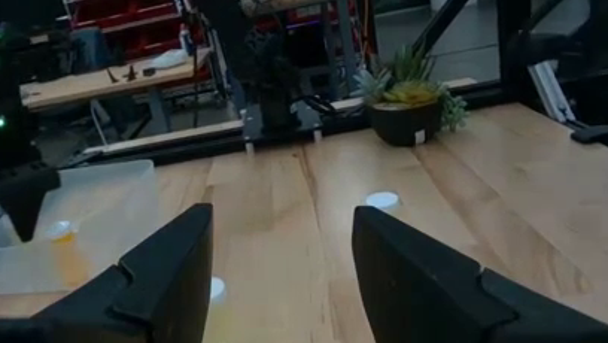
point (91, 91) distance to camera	235.6 centimetres
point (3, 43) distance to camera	41.9 centimetres
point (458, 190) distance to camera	54.3 centimetres
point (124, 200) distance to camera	48.3 centimetres
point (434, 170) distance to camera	59.6 centimetres
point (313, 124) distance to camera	77.4 centimetres
